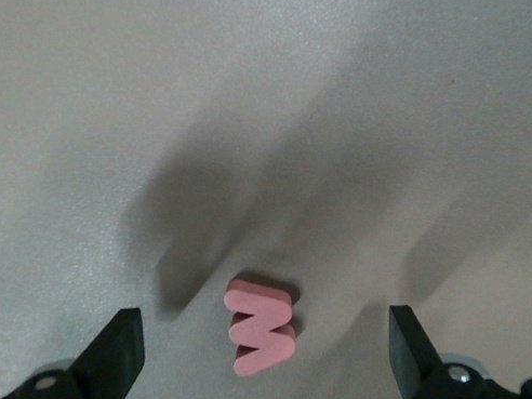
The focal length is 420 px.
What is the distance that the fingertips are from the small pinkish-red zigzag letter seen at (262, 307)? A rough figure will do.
Around 0.01 metres to the small pinkish-red zigzag letter seen at (262, 307).
